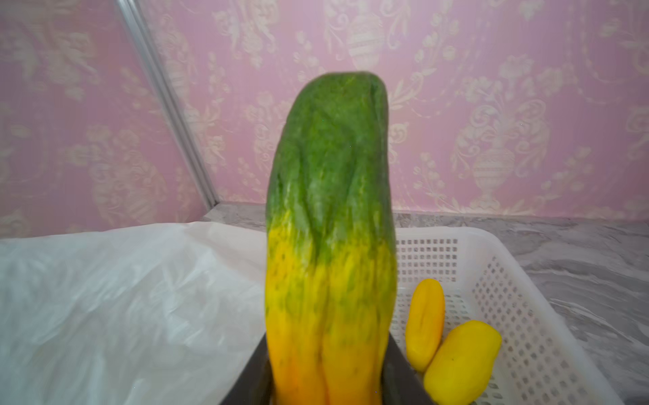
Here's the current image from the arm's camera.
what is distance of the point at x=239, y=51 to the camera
22.7 in.
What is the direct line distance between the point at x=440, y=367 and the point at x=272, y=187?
12.4 in.
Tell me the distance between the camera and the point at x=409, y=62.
18.8 in.
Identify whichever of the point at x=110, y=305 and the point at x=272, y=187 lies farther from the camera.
The point at x=110, y=305.
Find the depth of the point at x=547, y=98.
17.2 in.
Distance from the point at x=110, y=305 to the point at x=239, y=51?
22.9 in.
